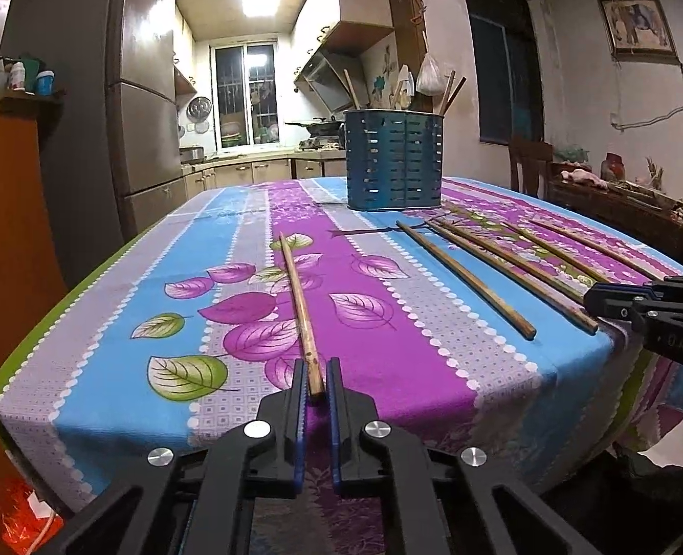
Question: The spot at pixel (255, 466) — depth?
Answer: 6.5 cm

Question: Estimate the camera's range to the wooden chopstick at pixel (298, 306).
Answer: 18.5 cm

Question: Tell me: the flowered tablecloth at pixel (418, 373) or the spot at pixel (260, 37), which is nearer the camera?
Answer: the flowered tablecloth at pixel (418, 373)

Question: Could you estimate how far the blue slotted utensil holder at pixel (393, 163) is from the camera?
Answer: 40.8 cm

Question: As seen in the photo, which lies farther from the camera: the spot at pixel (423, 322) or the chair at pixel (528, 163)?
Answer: the chair at pixel (528, 163)

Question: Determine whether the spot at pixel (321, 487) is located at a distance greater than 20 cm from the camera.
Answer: nope

